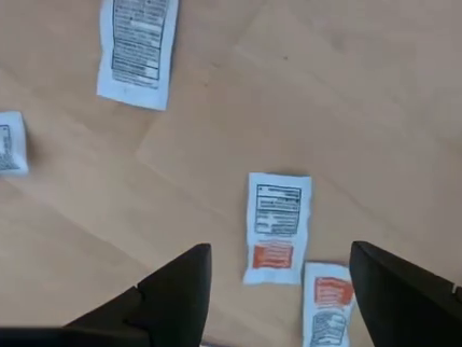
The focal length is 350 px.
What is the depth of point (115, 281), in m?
0.188
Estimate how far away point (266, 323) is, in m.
0.197
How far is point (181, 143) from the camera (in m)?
0.162
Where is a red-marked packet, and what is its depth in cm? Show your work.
Location: (276, 228)
Edges: (246, 227), (308, 231)
Span in pixels = sqrt((308 - 246)^2 + (231 - 227)^2) = 62 px
True span ≈ 3.1 cm
Depth = focal length * true span / span in pixels = 350 * 3.1 / 62 = 17.5 cm
